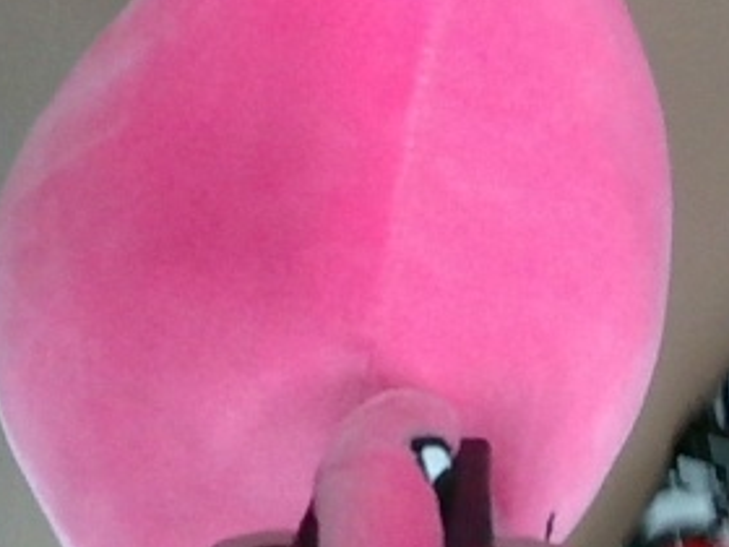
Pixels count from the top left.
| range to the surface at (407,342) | 14.6 cm |
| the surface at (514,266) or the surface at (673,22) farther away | the surface at (673,22) |
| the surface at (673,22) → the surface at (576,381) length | 27.9 cm |
